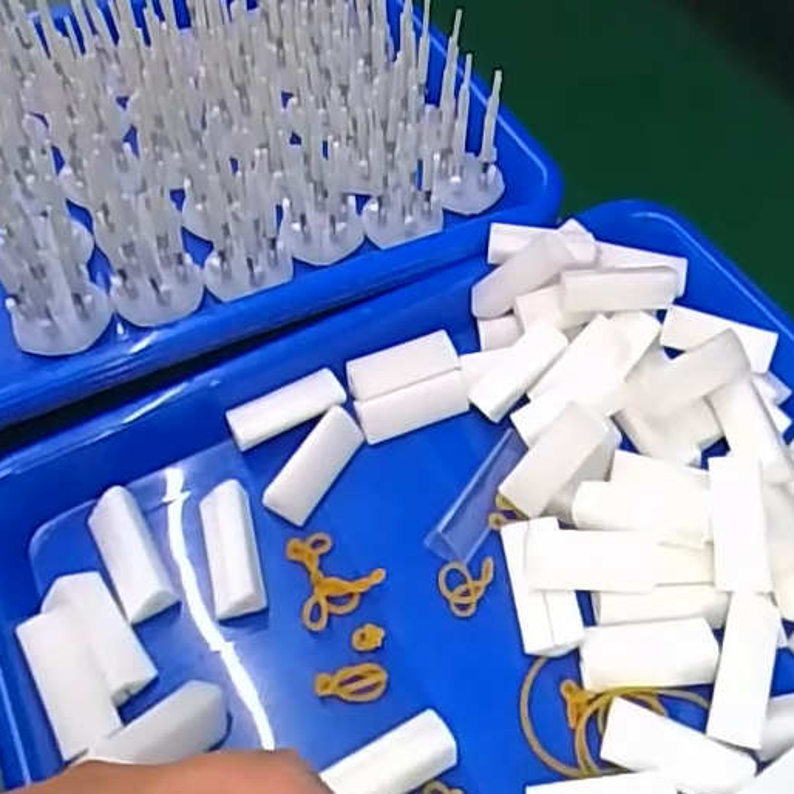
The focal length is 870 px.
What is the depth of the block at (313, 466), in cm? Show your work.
Opposite edges: (351, 415), (276, 515)
Physical size ≈ 4.9 cm
Size in the image = √((351 - 276)² + (515 - 415)²) = 125 px
Depth = focal length × physical size / size in the image = 870 × 4.9 / 125 = 34.1 cm
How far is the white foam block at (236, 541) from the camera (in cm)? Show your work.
Opposite edges: (222, 482), (242, 617)
Physical size ≈ 5.0 cm
Size in the image = √((242 - 222)² + (617 - 482)²) = 136 px
Depth = focal length × physical size / size in the image = 870 × 5.0 / 136 = 32.0 cm
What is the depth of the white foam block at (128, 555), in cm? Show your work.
Opposite edges: (102, 494), (156, 615)
Physical size ≈ 4.8 cm
Size in the image = √((156 - 102)² + (615 - 494)²) = 133 px
Depth = focal length × physical size / size in the image = 870 × 4.8 / 133 = 31.4 cm
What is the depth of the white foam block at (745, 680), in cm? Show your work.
Opposite edges: (758, 593), (731, 745)
Physical size ≈ 5.2 cm
Size in the image = √((758 - 731)² + (745 - 593)²) = 154 px
Depth = focal length × physical size / size in the image = 870 × 5.2 / 154 = 29.4 cm
